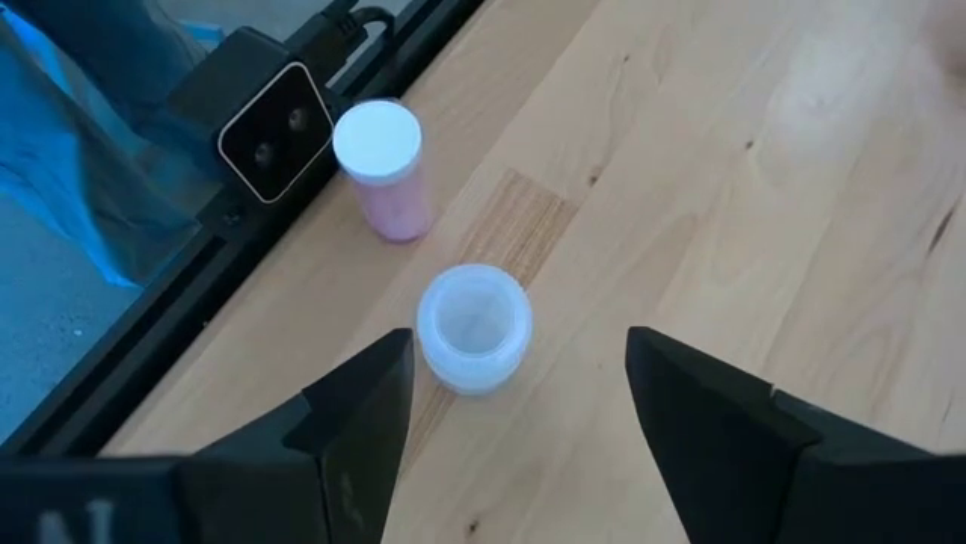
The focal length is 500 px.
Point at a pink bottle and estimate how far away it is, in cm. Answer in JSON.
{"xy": [378, 138], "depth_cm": 14.7}
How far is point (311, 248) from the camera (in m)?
0.203
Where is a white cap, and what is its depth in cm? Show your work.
Location: (474, 318)
Opposite edges: (474, 265), (474, 393)
Size in pixels = 393 - 265 = 128 px
Actual size ~ 3.6 cm
Distance = focal length * actual size / size in pixels = 500 * 3.6 / 128 = 14.1 cm
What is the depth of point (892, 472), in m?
0.050
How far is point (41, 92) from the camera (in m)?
0.605
